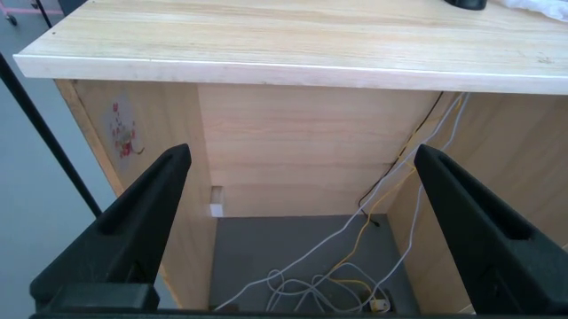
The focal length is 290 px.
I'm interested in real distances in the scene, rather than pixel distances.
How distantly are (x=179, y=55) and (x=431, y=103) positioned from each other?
2.556 ft

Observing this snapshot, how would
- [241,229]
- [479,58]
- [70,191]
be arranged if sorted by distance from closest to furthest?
[479,58] → [241,229] → [70,191]

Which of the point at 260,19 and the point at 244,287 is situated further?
the point at 244,287

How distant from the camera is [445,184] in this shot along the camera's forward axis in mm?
111

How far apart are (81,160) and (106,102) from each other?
122.9 centimetres

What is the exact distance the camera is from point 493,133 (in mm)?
708

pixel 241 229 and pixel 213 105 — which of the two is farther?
pixel 241 229

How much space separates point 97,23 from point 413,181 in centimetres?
100.3

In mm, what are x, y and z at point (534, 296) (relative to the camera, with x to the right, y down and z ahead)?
(60, 31, 70)

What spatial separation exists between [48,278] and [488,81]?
0.348m

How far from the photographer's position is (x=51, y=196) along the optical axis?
130.1 centimetres

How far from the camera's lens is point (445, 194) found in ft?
0.365

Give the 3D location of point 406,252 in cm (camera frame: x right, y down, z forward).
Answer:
(46.2, 31.8, 108.4)

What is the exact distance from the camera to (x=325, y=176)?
3.383ft

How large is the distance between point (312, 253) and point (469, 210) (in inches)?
40.98

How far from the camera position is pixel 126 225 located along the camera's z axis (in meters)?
0.087

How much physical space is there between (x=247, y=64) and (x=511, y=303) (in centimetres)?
23.3

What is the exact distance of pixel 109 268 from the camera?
2.81 inches

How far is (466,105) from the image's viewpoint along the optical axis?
2.568ft

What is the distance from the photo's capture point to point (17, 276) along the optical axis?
1090 millimetres

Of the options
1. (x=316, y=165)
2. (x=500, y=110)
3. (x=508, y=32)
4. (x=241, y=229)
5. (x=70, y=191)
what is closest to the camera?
(x=508, y=32)

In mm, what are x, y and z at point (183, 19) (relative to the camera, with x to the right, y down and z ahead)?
(-105, -157, 312)

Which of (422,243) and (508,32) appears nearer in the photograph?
(508,32)
